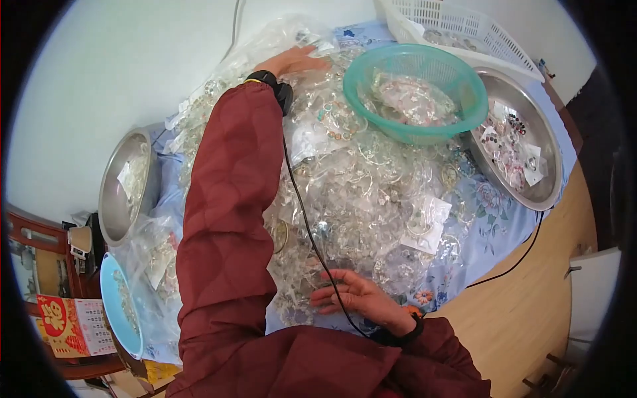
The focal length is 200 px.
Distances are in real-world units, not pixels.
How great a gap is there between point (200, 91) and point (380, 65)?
0.535 metres

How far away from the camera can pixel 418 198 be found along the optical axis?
1.031ft

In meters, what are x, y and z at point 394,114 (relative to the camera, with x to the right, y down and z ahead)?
(0.136, -0.147, 0.320)

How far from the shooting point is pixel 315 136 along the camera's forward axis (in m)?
0.292

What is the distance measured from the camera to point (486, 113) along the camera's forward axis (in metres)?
0.189

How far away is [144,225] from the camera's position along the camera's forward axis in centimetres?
34.1

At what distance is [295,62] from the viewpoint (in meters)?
0.298

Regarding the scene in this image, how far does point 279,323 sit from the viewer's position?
1.111 feet

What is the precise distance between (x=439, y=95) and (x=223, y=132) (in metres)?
0.367

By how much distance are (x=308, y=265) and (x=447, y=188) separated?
285mm

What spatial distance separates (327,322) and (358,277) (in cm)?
12.0

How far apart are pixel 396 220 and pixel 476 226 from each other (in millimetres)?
184

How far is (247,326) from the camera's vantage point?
0.485ft

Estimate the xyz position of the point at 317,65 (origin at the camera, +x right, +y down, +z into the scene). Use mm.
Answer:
(1, -256, 335)

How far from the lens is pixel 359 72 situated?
0.307 metres

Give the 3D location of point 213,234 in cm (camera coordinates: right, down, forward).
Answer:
(-9.7, 3.4, 17.0)

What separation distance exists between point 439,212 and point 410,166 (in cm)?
10.0

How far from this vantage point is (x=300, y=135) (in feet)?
0.972
